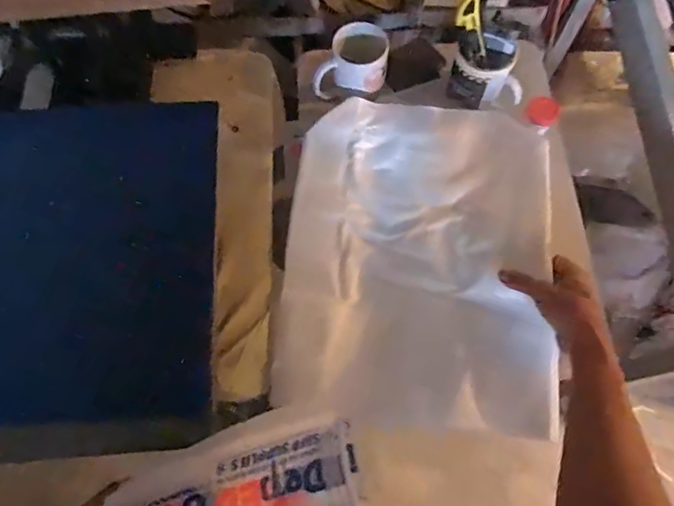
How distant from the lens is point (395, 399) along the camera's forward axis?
23.69 inches

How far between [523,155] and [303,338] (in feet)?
1.22

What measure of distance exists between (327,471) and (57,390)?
1.376 ft

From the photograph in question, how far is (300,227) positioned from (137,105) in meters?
0.32

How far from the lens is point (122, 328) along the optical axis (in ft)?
2.45

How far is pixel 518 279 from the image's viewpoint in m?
0.58

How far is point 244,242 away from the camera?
69.0 cm

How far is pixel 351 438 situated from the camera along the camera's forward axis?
0.58m

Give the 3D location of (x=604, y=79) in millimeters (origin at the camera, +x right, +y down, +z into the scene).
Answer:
(686, -444, 1285)

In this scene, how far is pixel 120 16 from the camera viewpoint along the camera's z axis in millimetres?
700

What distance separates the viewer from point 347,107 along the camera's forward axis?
28.81 inches

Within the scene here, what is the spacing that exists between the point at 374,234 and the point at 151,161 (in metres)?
0.36

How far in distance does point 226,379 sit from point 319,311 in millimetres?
147

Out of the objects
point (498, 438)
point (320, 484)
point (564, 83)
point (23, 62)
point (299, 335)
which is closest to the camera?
point (320, 484)

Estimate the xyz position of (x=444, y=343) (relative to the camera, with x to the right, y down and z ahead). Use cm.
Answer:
(12.8, 10.8, 60.1)

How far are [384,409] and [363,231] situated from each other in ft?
0.77

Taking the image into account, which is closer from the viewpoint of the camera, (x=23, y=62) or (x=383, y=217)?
(x=383, y=217)

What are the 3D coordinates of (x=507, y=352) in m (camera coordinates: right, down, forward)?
(0.195, 0.114, 0.574)

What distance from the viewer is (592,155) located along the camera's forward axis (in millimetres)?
1254

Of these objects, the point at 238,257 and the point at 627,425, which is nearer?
the point at 627,425

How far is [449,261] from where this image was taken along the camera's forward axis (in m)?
0.64

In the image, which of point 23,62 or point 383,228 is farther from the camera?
point 23,62

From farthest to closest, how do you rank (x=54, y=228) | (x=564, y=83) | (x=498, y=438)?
1. (x=564, y=83)
2. (x=498, y=438)
3. (x=54, y=228)
